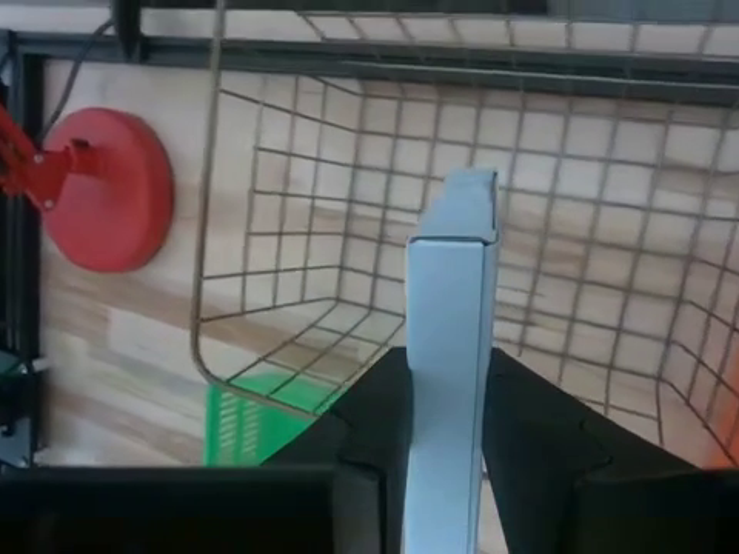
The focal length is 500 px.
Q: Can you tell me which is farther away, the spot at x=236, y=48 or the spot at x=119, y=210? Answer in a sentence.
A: That would be the spot at x=119, y=210.
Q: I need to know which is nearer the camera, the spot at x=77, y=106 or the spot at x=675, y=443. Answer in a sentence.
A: The spot at x=675, y=443 is nearer.
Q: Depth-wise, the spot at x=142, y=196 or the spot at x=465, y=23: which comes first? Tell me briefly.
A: The spot at x=465, y=23, by the look of it.
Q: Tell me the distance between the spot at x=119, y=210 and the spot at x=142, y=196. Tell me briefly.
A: About 0.028 metres, straight-line.
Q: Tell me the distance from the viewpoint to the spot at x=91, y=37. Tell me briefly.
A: 0.457 metres or so.
